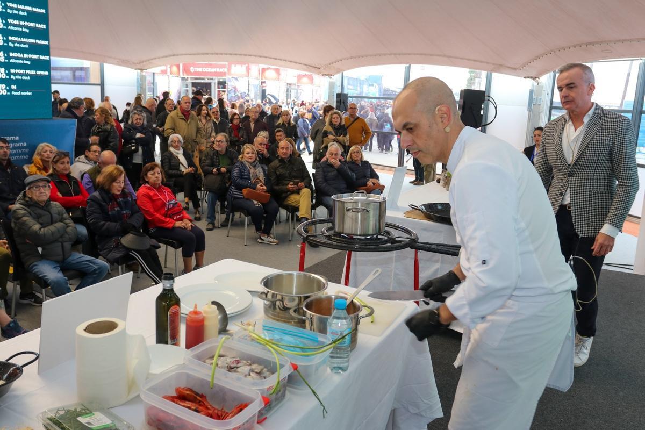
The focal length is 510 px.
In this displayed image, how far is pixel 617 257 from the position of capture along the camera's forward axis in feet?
18.5

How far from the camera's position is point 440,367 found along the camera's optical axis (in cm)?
298

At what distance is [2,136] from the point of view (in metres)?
4.83

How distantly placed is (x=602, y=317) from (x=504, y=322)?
2903mm

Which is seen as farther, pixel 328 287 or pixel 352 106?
pixel 352 106

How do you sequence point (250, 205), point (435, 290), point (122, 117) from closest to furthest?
point (435, 290) → point (250, 205) → point (122, 117)

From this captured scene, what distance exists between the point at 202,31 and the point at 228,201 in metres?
6.95

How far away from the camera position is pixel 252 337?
1.36m

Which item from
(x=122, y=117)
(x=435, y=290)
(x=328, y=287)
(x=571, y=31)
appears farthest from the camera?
(x=122, y=117)

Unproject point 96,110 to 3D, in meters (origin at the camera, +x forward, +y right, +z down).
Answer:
(6.71, -2.97, -1.37)

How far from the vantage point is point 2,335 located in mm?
3014

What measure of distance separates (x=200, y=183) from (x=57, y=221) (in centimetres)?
324

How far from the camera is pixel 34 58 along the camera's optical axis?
5.04 meters

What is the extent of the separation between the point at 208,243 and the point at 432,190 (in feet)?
8.11

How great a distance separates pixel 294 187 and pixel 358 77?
7.91m

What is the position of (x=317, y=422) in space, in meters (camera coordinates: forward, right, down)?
(1.26, -0.01, 0.51)

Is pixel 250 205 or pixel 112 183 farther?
pixel 250 205

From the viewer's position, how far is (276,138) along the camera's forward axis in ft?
26.0

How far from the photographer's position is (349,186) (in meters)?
6.18

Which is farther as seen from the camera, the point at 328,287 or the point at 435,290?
the point at 328,287

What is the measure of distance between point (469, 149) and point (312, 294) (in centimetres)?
62

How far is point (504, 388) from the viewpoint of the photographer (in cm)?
154

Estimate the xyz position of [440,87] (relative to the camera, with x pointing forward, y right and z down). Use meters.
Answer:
(1.47, 0.34, -0.37)
